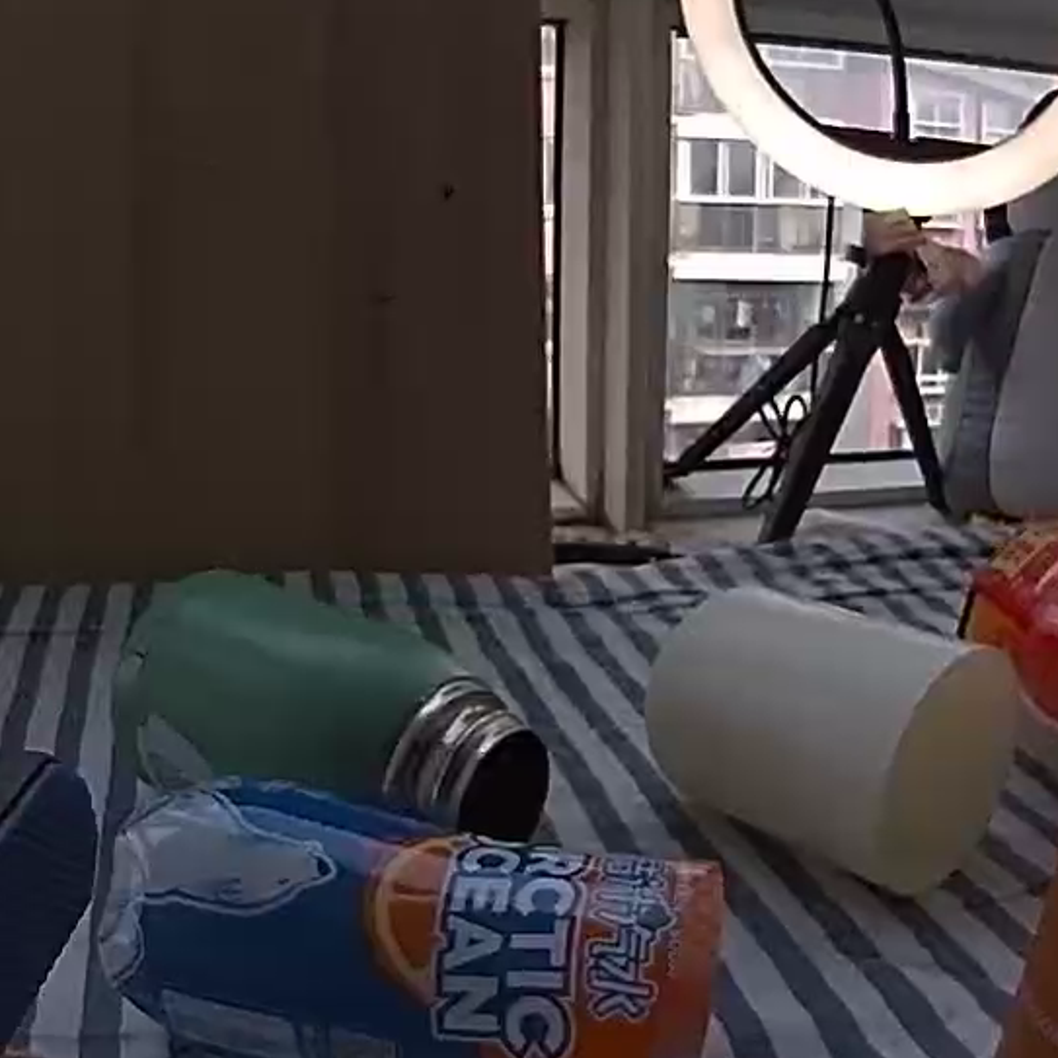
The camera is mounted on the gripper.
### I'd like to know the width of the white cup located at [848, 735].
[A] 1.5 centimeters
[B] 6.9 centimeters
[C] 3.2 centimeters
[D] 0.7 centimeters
[B]

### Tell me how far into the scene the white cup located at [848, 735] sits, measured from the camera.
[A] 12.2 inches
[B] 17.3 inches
[A]

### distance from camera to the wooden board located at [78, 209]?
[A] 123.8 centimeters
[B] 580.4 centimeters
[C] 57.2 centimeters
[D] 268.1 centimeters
[C]

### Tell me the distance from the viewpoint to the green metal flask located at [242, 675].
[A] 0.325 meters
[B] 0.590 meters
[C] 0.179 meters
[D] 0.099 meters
[A]

